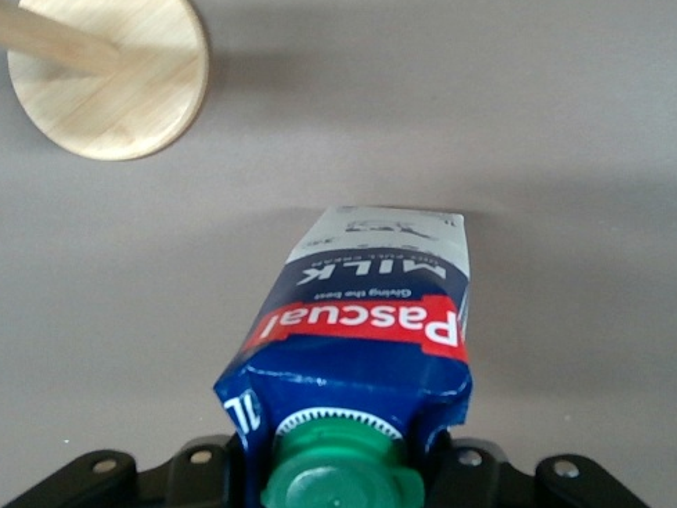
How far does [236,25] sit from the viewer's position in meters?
0.338

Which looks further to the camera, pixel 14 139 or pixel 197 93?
pixel 14 139

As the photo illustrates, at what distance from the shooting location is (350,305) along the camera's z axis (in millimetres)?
143

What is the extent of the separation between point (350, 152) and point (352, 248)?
0.161m

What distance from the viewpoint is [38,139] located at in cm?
36.7

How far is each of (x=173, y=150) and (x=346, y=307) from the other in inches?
10.06

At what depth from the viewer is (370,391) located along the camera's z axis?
0.114 m

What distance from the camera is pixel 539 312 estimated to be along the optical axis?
1.140 ft

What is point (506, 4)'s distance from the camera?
0.316m

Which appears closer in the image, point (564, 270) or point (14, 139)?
point (564, 270)

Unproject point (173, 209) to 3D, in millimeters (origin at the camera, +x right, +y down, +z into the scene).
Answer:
(-108, -30, 364)

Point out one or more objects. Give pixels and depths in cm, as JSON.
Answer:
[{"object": "milk", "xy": [368, 337], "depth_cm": 12.7}]

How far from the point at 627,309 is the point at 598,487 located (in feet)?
0.906

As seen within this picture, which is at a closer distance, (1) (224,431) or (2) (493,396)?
(2) (493,396)

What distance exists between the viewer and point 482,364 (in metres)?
0.358

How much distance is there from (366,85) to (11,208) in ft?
0.828

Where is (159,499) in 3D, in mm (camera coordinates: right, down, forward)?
(-36, 50, 114)

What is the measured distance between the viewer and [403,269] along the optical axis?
170mm
